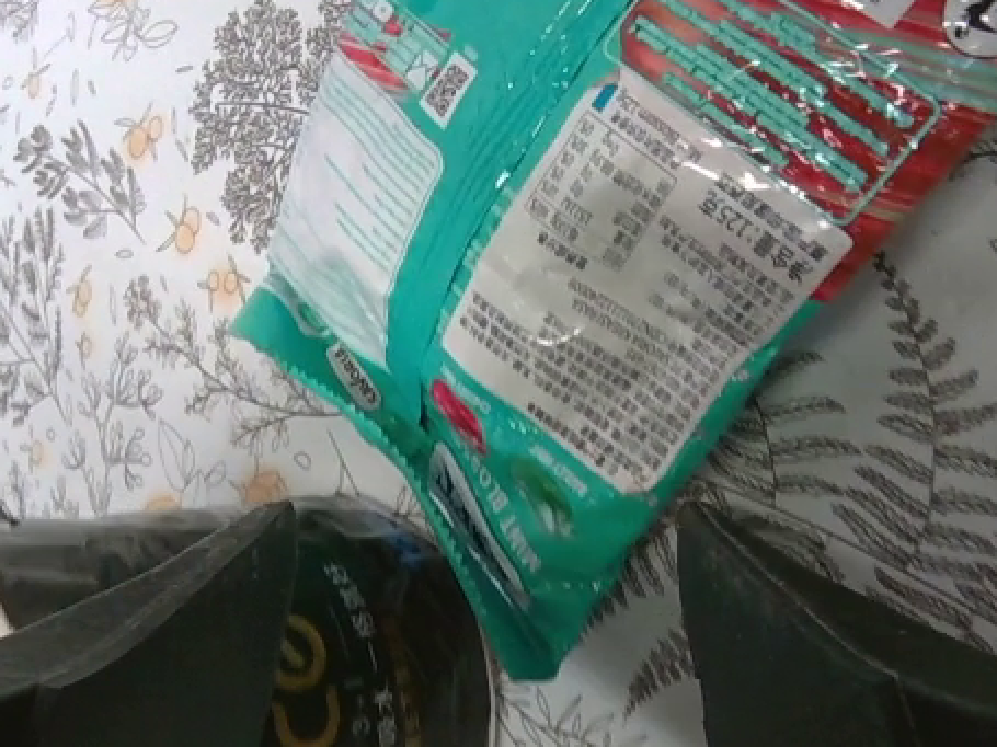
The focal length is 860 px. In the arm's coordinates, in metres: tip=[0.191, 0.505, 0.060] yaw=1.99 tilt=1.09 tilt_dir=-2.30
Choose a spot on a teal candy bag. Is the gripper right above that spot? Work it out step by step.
Teal candy bag: at (614, 136)
Where the gripper would land: (531, 521)
Offset right in the picture ≈ 0.026 m
Offset up in the picture ≈ 0.063 m
Picture right, in the arm's axes = (cos(yaw), sin(yaw)) = (cos(1.99), sin(1.99)) = (-0.407, 0.913)
Picture up, in the arm's axes = (-sin(yaw), cos(yaw)) = (-0.913, -0.407)
Move = offset right * picture right + offset up * picture up = 0.026 * (-0.407, 0.913) + 0.063 * (-0.913, -0.407) = (-0.068, -0.002) m
New position = tip + move = (0.191, 0.505) + (-0.068, -0.002) = (0.123, 0.503) m
Distance to move = sqrt((-0.068)^2 + (-0.002)^2) = 0.068 m
Lined up (within 0.02 m)? 0.068 >= 0.02, so no
